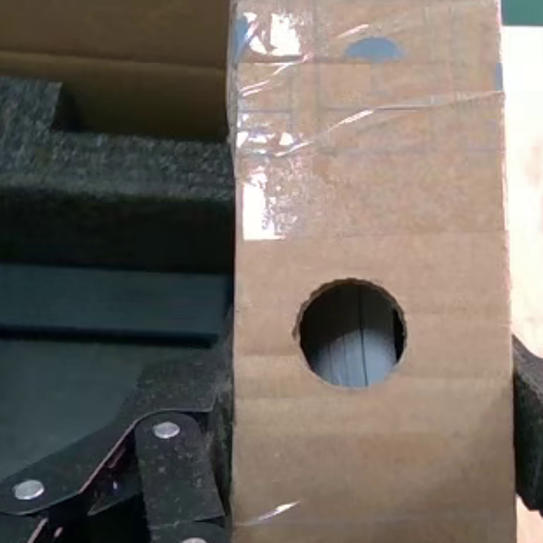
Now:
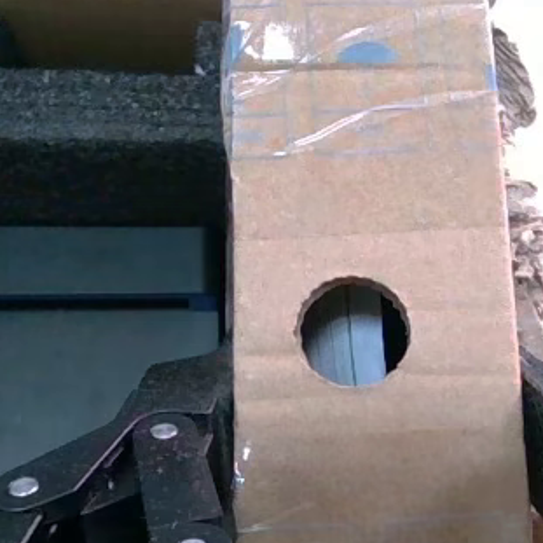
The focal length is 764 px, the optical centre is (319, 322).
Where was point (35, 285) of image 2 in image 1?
[81, 312]
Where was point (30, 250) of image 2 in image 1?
[76, 282]
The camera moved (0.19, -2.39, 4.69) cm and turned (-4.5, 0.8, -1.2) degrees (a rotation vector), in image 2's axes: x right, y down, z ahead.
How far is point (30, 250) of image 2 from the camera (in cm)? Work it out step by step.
Same point in image 1: (76, 282)
Lens distortion: small
Without the rotation = (76, 282) rotated by (4.5, -0.8, 1.2) degrees = (64, 216)
Disparity in x = 64 - 30 = 34 px
Pixels from centre = 64 - 319 = -255 px
Depth = (focal length * move right - pixels from centre * move ahead) / disparity = (764 * 0.19 - (-255) * 4.69) / 34 = (145.16 - (-1195.95)) / 34 = 1341.11 / 34 = 39.4 cm
